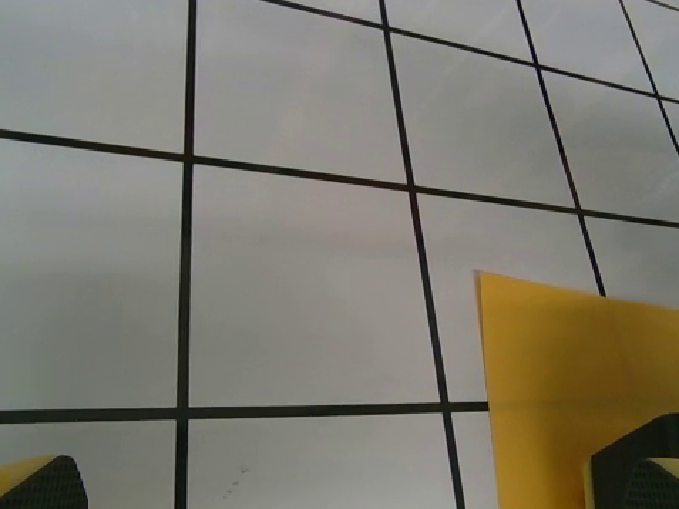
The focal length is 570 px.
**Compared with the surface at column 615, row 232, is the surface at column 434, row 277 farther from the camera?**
No.

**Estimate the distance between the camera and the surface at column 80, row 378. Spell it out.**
Eighteen centimetres.

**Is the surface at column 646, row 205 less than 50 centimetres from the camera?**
Yes.

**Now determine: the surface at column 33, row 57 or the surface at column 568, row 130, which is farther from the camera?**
The surface at column 568, row 130.

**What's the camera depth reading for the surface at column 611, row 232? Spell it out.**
Thirty centimetres.

